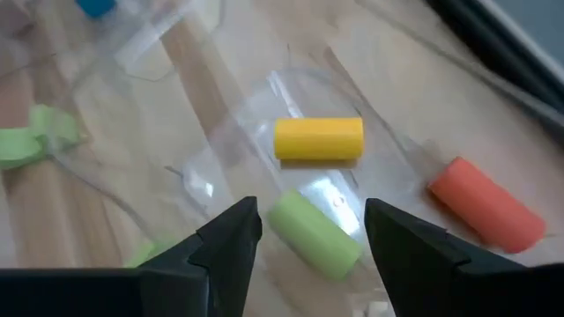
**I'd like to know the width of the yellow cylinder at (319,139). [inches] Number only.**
1.1

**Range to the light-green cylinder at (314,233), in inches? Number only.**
7.7

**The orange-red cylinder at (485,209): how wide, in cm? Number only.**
3.3

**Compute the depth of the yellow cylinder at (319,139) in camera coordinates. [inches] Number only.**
7.7

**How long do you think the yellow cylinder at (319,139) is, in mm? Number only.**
61

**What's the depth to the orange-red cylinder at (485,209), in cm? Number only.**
17.9

